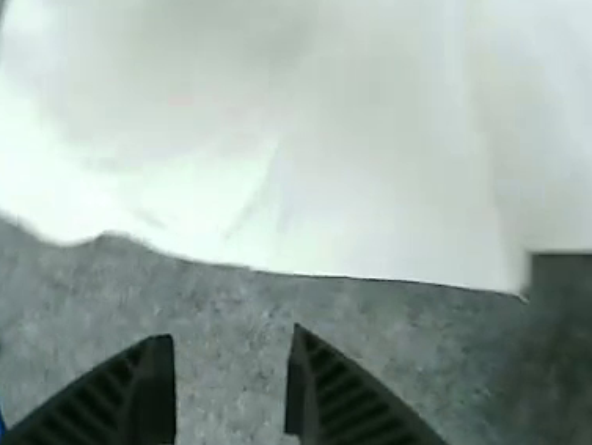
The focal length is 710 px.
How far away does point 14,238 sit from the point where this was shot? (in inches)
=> 10.3 inches
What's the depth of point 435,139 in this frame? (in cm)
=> 23.3 centimetres
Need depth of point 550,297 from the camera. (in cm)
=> 23.3 centimetres
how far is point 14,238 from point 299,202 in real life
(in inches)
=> 4.4 inches
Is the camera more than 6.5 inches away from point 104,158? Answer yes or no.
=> yes
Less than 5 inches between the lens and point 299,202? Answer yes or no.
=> no
